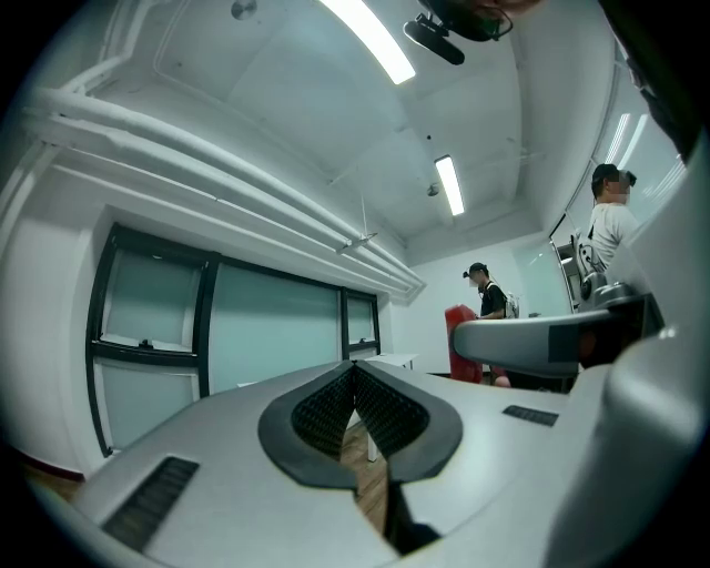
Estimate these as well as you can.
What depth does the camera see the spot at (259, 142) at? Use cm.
129.9 cm
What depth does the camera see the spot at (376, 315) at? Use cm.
297.4 cm
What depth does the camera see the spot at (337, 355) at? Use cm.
214.8 cm
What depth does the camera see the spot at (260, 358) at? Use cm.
137.4 cm
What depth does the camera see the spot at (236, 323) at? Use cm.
129.0 cm
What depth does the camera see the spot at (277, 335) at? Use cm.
157.8 cm
